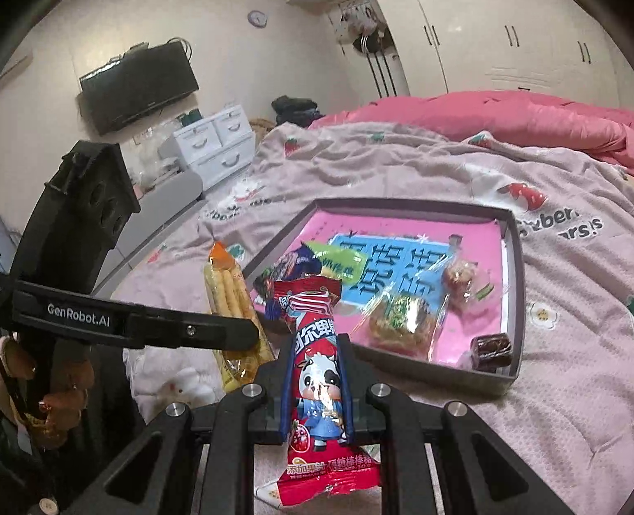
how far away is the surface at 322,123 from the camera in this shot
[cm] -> About 88.4 cm
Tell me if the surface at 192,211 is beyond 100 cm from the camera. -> Yes
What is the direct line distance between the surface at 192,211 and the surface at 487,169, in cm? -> About 135.4 cm
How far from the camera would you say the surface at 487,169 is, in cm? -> About 32.2 cm
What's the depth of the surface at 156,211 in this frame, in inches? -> About 43.5 in
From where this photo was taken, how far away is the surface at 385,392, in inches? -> About 2.9 in
